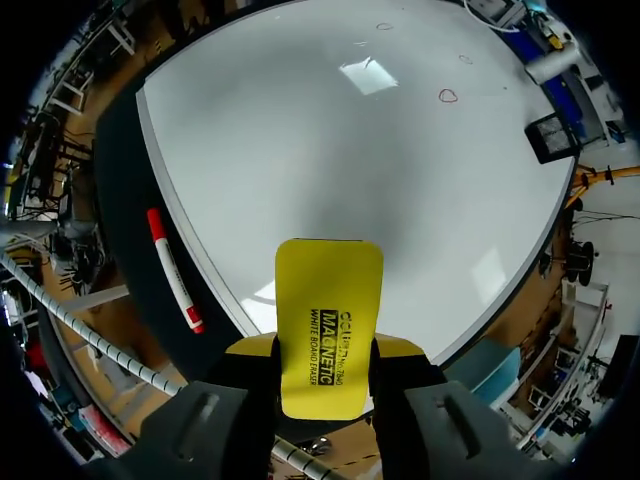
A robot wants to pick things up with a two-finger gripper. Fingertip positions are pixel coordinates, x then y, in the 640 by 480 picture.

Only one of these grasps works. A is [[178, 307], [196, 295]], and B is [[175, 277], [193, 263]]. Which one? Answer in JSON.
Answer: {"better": "A", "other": "finger_hits_object"}

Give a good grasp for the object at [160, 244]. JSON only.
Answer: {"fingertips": [[159, 285], [191, 257]]}

